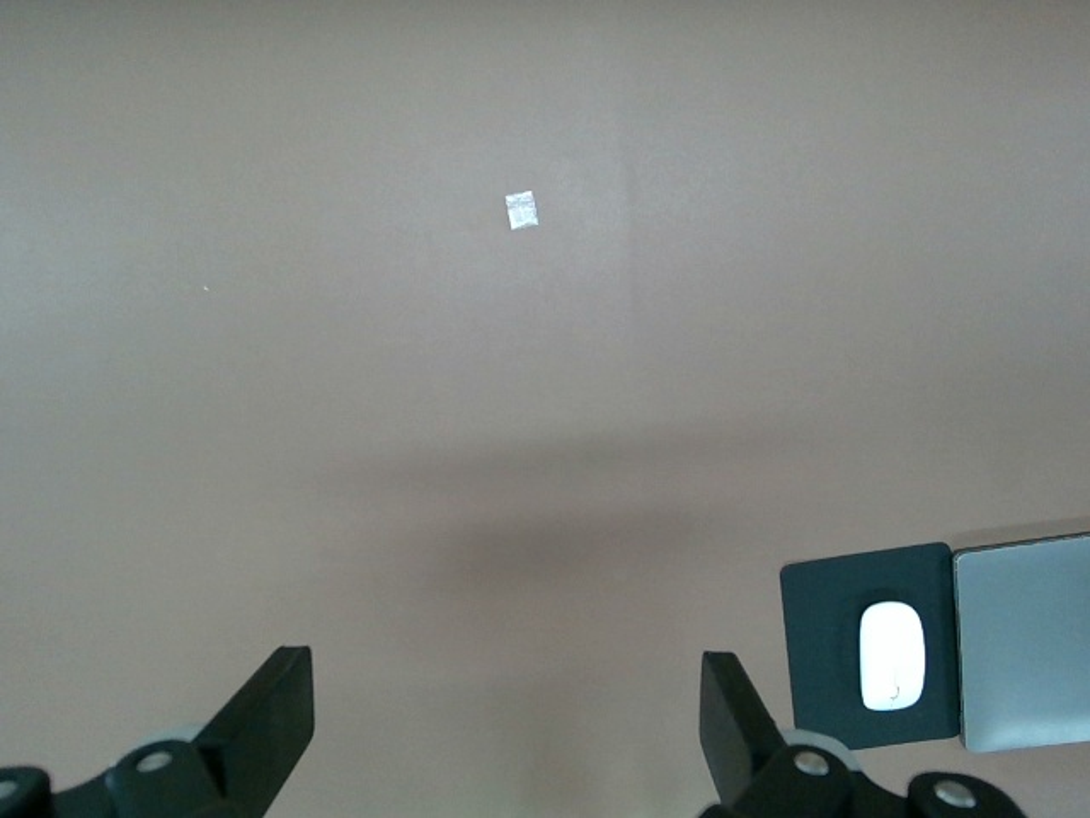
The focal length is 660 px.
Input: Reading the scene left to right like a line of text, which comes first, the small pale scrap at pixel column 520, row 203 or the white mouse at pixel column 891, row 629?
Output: the small pale scrap
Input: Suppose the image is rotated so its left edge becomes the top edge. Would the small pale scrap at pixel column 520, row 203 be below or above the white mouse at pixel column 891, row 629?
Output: above
